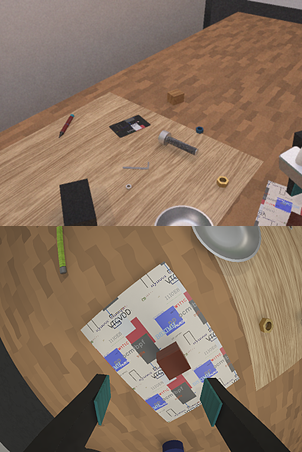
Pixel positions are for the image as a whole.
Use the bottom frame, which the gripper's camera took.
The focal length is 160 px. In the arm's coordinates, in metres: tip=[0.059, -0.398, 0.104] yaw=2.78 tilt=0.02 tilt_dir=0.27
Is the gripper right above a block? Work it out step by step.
Block: pixel (172, 361)
Spot straight below the gripper: (156, 362)
Error right in the image ≈ 0.016 m
Error up in the image ≈ 0.015 m
Image right, in the arm's axes = (cos(yaw), sin(yaw)) = (cos(2.78), sin(2.78)) = (-0.935, 0.354)
Image up, in the arm's axes = (-sin(yaw), cos(yaw)) = (-0.354, -0.935)
Move = error right * image right + error up * image up = 0.016 * (-0.935, 0.354) + 0.015 * (-0.354, -0.935) = (-0.020, -0.008) m
Target = tip + move = (0.059, -0.398) + (-0.020, -0.008) = (0.039, -0.406) m
Length of the move = sqrt((-0.020)^2 + (-0.008)^2) = 0.022 m
Lined up (within 0.02 m)? 0.022 >= 0.02, so no
